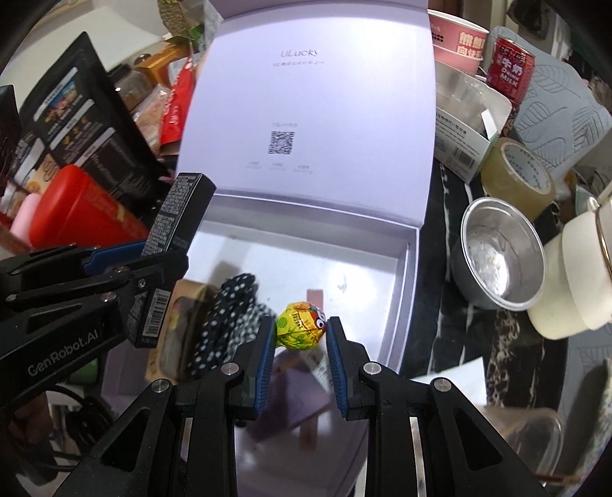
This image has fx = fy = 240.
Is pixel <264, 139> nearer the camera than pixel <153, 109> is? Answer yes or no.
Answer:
Yes.
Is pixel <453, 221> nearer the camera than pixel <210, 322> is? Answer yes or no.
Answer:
No.
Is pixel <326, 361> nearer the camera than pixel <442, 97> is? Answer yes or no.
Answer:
Yes.
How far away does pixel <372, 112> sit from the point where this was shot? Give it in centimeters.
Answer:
14
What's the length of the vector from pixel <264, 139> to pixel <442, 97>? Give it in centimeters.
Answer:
21
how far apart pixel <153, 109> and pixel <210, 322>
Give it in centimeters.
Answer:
35
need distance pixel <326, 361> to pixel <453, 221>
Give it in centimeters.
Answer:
19
